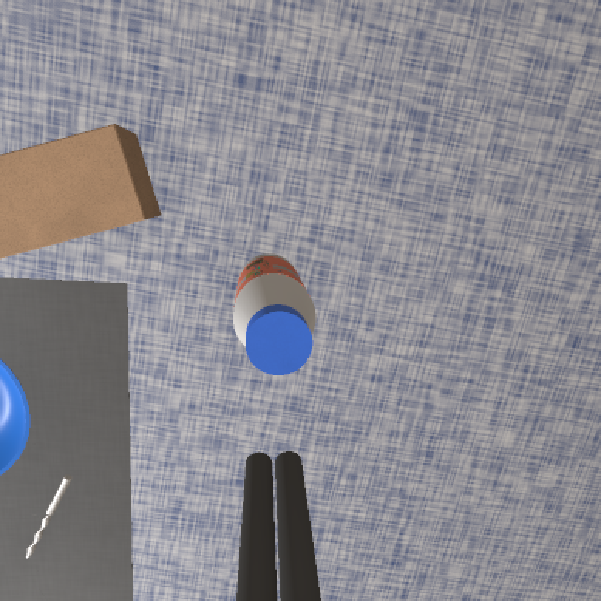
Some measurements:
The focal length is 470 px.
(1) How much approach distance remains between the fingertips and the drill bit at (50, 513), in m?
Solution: roughly 0.206 metres
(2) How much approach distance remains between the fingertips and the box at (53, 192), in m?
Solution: roughly 0.162 metres
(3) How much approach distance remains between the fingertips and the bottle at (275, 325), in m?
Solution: roughly 0.078 metres
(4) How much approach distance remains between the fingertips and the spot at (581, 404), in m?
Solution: roughly 0.223 metres
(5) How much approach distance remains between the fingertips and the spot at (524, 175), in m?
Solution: roughly 0.221 metres
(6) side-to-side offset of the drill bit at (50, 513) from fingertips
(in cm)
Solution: left by 17.5 centimetres
